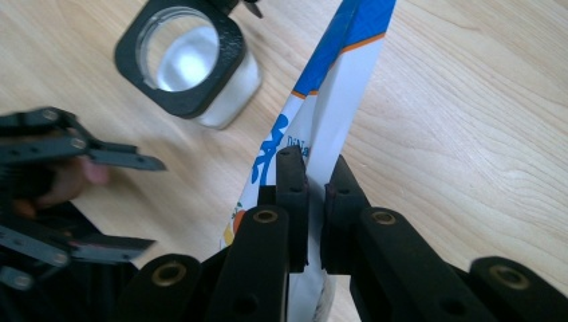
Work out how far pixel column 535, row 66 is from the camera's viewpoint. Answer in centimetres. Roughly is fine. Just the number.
24
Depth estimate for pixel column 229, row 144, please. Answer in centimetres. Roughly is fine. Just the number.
27
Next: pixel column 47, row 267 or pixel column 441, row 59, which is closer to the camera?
pixel column 47, row 267
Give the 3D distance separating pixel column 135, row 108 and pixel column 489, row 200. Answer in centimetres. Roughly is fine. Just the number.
33
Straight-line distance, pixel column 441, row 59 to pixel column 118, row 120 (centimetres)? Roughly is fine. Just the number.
30
